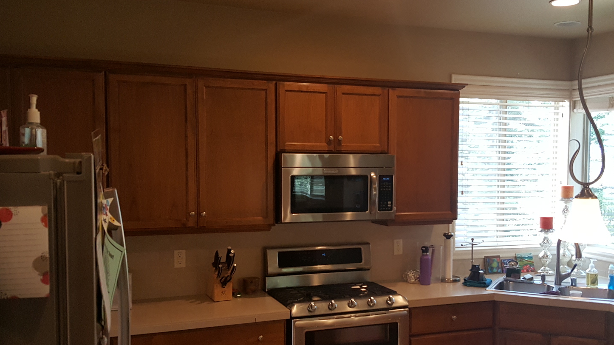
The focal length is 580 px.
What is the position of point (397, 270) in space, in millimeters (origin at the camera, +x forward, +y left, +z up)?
(4080, -649, -705)

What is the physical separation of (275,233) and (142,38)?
1439 mm

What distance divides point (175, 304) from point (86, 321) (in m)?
2.19

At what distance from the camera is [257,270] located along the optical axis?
147 inches

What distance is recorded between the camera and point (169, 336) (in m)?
2.97

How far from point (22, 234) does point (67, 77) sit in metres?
2.12

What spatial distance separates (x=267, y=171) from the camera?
3409mm

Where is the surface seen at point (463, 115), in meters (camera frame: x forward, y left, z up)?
(4.25, -1.17, 0.42)

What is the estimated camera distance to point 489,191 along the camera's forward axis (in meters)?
4.33

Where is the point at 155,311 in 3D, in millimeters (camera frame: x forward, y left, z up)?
(3195, 824, -761)

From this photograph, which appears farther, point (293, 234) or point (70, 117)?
point (293, 234)

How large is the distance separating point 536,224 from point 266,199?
7.56 feet

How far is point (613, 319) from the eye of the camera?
3.34 meters

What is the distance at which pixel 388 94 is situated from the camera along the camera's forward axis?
144 inches

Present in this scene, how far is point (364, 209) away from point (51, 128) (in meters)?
1.81

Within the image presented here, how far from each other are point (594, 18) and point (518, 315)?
6.57ft

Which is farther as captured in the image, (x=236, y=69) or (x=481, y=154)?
(x=481, y=154)

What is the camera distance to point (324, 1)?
347 centimetres

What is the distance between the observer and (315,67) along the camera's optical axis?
3.86 m

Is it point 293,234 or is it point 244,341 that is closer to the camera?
point 244,341

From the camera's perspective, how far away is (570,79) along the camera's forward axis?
4.46 meters
